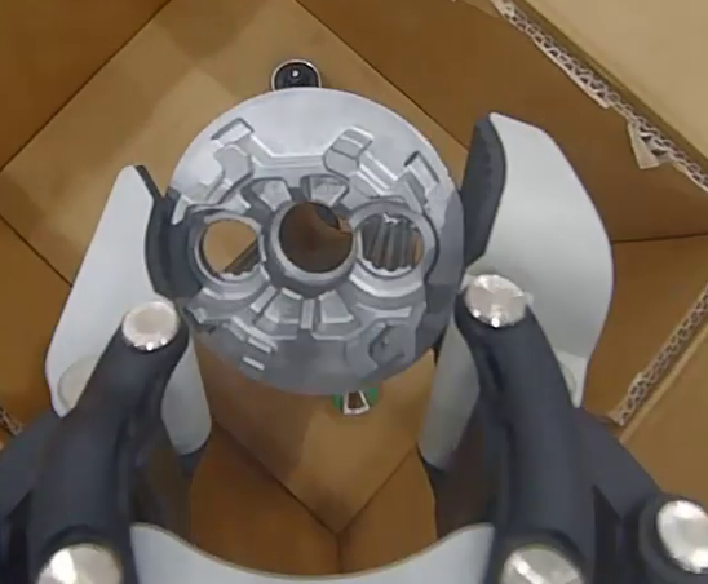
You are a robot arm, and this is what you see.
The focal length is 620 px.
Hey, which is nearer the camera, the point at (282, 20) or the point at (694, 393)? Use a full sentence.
Depth-wise, of the point at (282, 20) and the point at (694, 393), the nearer is the point at (694, 393).
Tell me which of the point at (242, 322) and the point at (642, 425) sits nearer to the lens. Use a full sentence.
Looking at the point at (242, 322) and the point at (642, 425), what sits nearer the lens is the point at (242, 322).
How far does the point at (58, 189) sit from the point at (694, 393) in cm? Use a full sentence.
The direct distance between the point at (694, 393) and the point at (58, 189) works out to 33cm.
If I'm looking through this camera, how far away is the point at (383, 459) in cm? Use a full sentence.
Relative to the camera, the point at (383, 459) sits at a depth of 38cm.
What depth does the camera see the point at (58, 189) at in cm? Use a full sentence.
The camera depth at the point at (58, 189) is 36cm.
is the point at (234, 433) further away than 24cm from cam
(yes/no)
Yes
